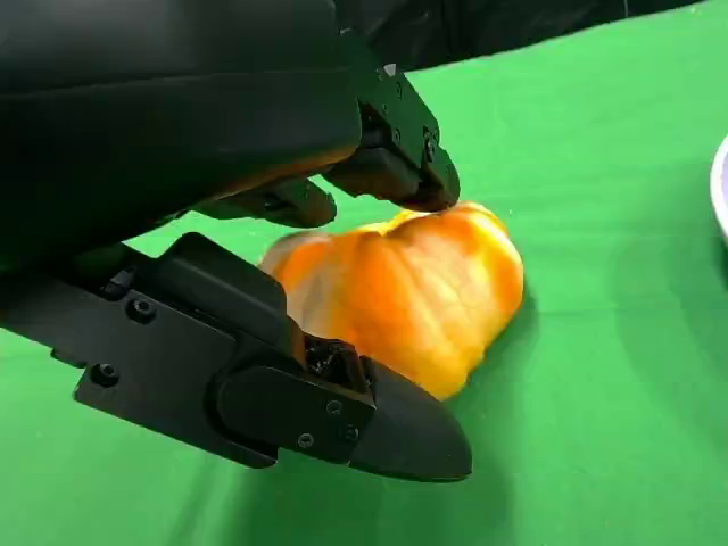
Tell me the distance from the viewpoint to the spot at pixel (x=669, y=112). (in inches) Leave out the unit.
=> 9.6
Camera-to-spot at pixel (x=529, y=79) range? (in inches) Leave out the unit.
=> 13.1
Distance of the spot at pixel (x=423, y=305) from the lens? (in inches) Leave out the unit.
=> 5.2
